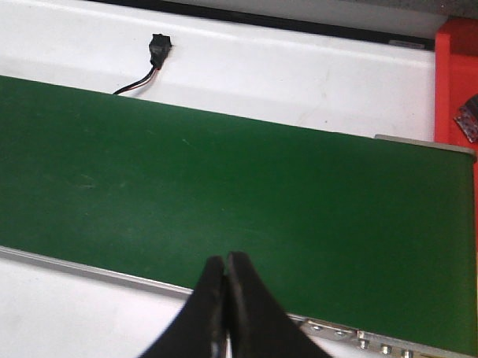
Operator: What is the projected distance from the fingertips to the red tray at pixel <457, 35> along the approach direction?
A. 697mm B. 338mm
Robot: B
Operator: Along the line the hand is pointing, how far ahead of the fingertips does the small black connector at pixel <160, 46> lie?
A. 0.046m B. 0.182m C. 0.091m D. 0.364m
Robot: D
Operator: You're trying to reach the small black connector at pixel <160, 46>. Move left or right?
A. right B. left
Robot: B
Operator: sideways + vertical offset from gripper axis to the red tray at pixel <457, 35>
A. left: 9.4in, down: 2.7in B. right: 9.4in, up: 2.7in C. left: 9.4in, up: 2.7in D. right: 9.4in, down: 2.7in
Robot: B
